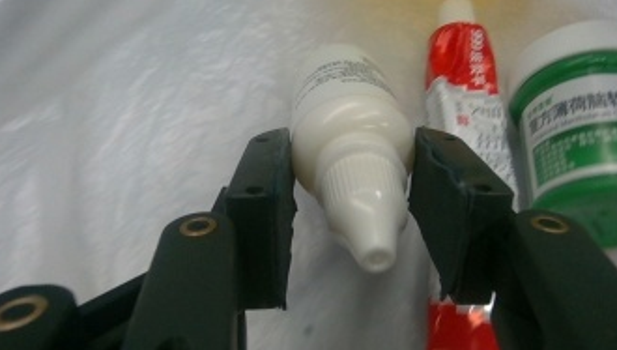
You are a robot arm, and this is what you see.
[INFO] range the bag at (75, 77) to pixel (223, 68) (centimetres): 6
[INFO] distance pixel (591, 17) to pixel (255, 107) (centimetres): 15
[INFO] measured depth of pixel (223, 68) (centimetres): 16
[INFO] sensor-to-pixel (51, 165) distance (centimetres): 14
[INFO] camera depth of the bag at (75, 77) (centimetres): 16
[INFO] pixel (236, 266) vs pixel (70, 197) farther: pixel (70, 197)
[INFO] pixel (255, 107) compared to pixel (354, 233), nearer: pixel (354, 233)
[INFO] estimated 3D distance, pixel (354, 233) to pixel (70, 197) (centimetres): 10
